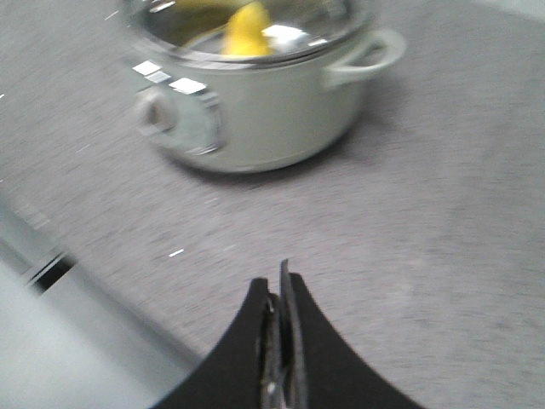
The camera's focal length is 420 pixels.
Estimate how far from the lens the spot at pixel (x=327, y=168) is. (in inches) 17.4 in.
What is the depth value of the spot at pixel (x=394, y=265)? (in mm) 366 mm.
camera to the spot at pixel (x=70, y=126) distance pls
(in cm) 49.0 cm.
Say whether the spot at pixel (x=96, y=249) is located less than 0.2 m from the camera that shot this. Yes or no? No.
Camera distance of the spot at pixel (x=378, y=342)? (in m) 0.324 m.
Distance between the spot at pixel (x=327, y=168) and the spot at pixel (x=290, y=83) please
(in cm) 12.9 cm.
